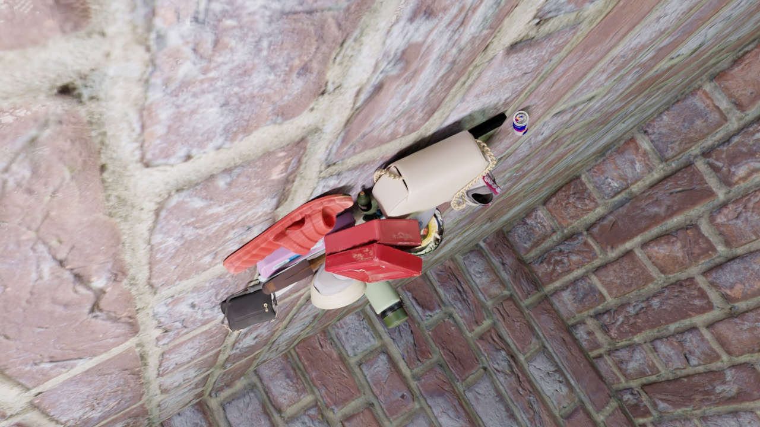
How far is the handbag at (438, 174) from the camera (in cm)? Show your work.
Opposite edges: (379, 207), (488, 157)
Real size parallel to the image plane ≈ 22.2 cm
Size in the image = √((488 − 379)² + (207 − 157)²) = 120 px
Focal length ≈ 540 px
Distance = focal length × real size ÷ size in the image = 540 × 22.2 ÷ 120 = 99.9 cm
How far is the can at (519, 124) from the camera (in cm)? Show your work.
Opposite edges: (521, 110), (518, 135)
Real size parallel to the image plane ≈ 5.5 cm
Size in the image = √((521 − 518)² + (135 − 110)²) = 25 px
Distance = focal length × real size ÷ size in the image = 540 × 5.5 ÷ 25 = 118.8 cm
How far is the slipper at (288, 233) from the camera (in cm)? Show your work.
Opposite edges: (236, 273), (348, 194)
Real size parallel to the image plane ≈ 23.4 cm
Size in the image = √((348 − 236)² + (273 − 194)²) = 137 px
Distance = focal length × real size ÷ size in the image = 540 × 23.4 ÷ 137 = 92.2 cm
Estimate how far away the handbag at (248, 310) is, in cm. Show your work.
Opposite edges: (225, 318), (275, 297)
Real size parallel to the image plane ≈ 11.7 cm
Size in the image = √((275 − 225)² + (318 − 297)²) = 54 px
Distance = focal length × real size ÷ size in the image = 540 × 11.7 ÷ 54 = 117.0 cm
